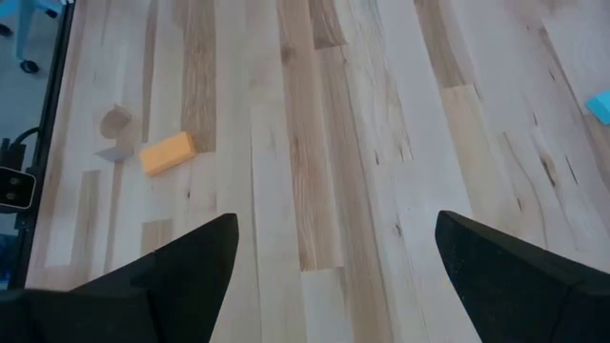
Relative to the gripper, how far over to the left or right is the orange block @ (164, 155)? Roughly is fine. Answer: Compared with the fingertips, the orange block @ (164, 155) sits off to the side by 178 mm to the left.
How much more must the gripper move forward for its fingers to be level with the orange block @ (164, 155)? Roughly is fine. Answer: Only counting the approach direction, the orange block @ (164, 155) is forward of the fingertip plane by 245 mm.
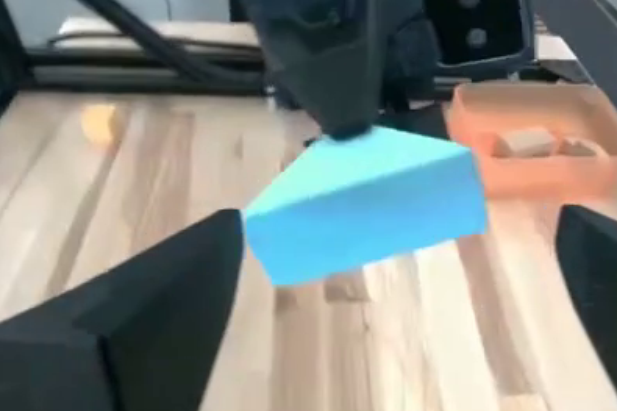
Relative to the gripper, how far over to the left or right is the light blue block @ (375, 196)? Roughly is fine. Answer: Compared with the fingertips, the light blue block @ (375, 196) sits off to the side by 5 mm to the left.
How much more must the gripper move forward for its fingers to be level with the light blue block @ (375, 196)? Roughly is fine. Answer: Only counting the approach direction, the light blue block @ (375, 196) is forward of the fingertip plane by 10 mm.
